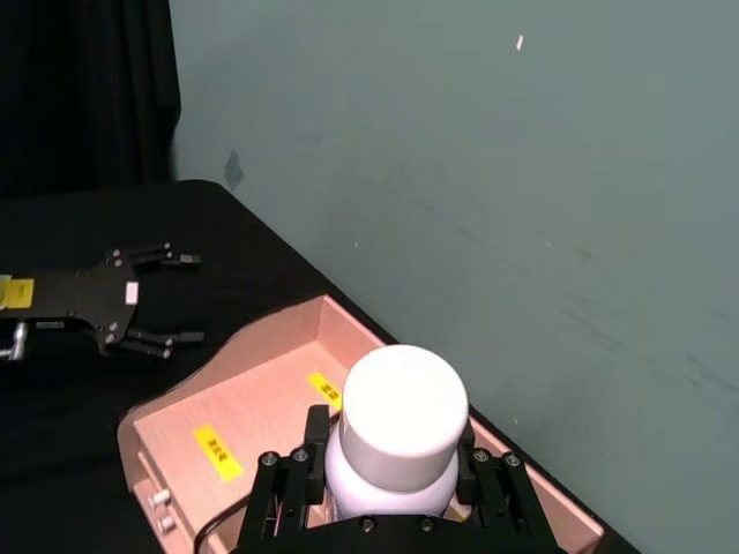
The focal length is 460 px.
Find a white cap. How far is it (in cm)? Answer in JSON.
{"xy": [404, 398], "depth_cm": 12.1}
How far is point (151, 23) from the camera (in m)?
0.825
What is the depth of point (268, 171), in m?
0.738
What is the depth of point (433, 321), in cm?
54.8
